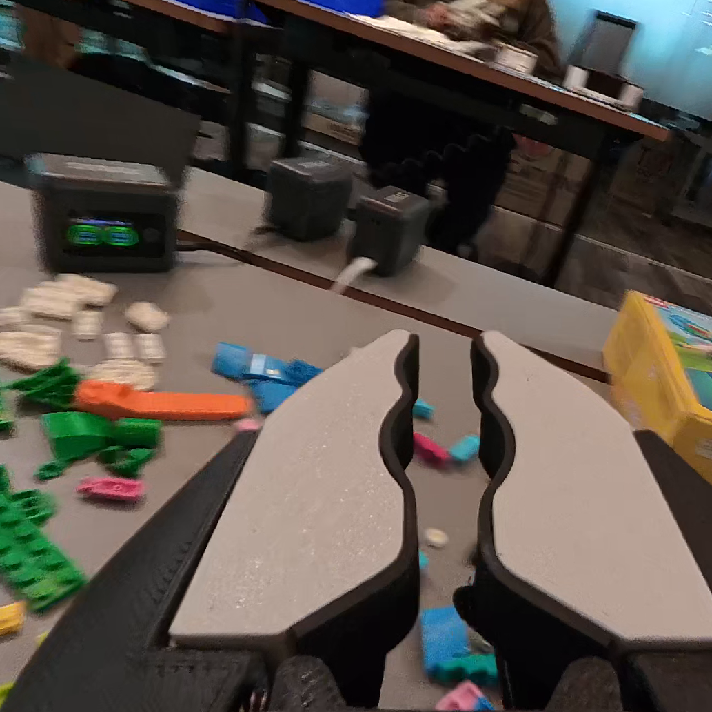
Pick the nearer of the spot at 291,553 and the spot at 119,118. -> the spot at 291,553
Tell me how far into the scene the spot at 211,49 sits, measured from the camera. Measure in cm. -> 173.7cm
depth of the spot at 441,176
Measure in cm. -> 168.2cm
